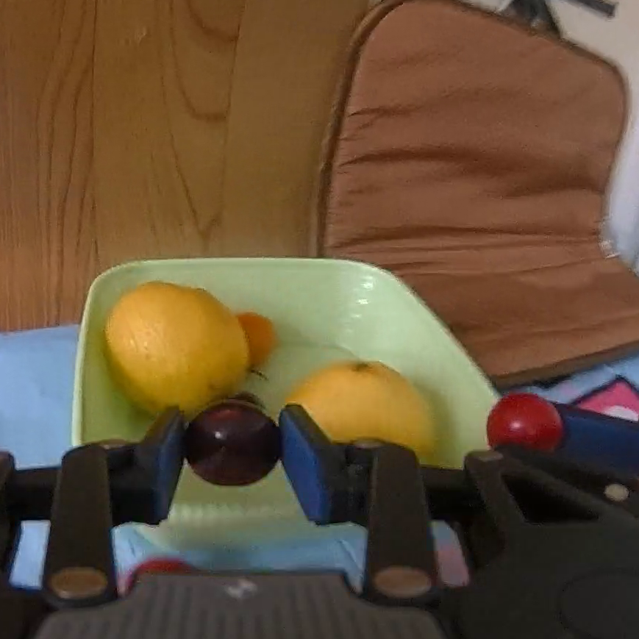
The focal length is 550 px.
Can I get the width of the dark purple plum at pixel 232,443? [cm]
2.6 cm.
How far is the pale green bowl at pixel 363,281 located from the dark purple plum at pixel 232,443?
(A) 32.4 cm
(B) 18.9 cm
(B)
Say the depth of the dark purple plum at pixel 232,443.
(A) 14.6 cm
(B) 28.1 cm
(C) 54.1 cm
(A)
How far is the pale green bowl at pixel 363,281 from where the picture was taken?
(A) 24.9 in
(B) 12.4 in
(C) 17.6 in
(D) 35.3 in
(B)
